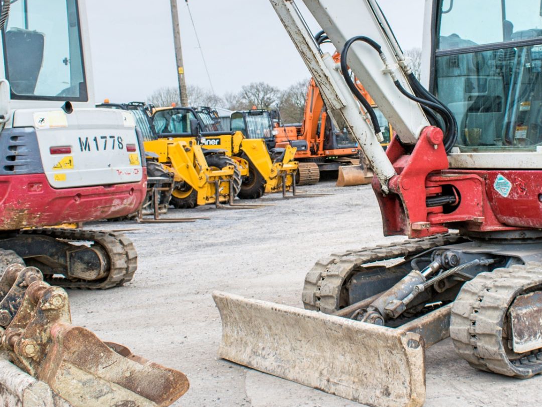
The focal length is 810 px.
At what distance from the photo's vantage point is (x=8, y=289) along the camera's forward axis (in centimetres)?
391

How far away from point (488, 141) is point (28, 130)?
370 centimetres

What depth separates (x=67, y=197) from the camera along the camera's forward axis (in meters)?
6.77

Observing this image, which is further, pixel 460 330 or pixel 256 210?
pixel 256 210

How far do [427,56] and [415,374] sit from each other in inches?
93.7

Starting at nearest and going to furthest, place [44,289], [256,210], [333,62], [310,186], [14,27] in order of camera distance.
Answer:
[44,289], [333,62], [14,27], [256,210], [310,186]

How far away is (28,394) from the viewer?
3.44 metres

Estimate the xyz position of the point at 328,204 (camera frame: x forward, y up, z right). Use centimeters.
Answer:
(1557, -2, 110)

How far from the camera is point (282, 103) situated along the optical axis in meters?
55.5

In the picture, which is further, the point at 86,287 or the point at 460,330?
the point at 86,287

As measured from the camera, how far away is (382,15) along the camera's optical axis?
497 centimetres

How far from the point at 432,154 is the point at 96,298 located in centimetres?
363

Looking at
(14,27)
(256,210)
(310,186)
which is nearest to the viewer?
(14,27)

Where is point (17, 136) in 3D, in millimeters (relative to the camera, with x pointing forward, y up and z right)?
(6601, 547, -2040)

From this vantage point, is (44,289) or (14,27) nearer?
(44,289)

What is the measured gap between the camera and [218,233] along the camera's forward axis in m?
11.8

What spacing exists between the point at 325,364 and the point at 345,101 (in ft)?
5.13

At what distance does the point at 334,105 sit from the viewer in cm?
490

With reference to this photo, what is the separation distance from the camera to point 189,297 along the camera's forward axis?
23.2ft

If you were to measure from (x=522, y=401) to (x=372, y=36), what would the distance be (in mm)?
2278

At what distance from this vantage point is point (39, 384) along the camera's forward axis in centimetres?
349

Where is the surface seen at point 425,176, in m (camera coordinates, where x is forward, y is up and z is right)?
(5.00, 0.17, 0.96)

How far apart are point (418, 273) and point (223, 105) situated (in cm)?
5455
